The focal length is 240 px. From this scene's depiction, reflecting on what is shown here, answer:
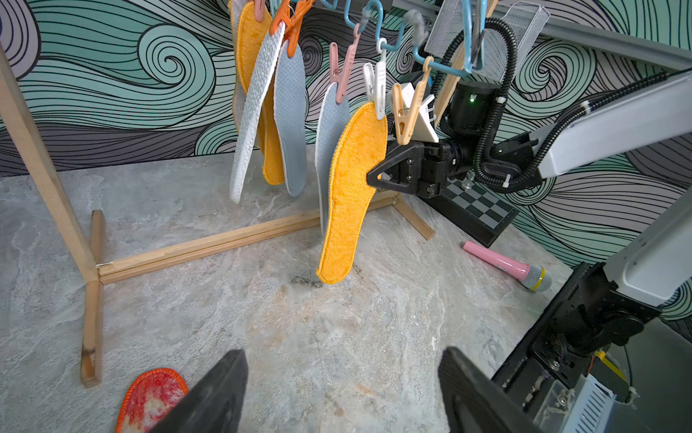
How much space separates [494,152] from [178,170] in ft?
2.082

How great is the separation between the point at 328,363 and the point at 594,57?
84.5cm

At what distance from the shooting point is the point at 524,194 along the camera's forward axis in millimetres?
740

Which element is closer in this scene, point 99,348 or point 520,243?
point 99,348

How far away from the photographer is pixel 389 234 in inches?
22.25

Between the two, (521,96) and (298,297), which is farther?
(521,96)

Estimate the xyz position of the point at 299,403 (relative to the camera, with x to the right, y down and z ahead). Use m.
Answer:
(-0.053, 0.215, 0.304)

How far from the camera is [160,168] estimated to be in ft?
1.803

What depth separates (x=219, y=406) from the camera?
7.4 cm

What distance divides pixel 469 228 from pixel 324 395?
0.513m

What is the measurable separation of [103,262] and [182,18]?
454 mm

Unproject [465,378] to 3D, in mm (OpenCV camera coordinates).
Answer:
(39, 46, 75)

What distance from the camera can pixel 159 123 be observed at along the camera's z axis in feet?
1.837

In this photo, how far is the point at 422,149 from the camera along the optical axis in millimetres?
334

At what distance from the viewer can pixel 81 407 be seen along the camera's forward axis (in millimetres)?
259

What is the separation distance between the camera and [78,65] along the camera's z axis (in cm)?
43.8

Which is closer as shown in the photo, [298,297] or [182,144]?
[298,297]
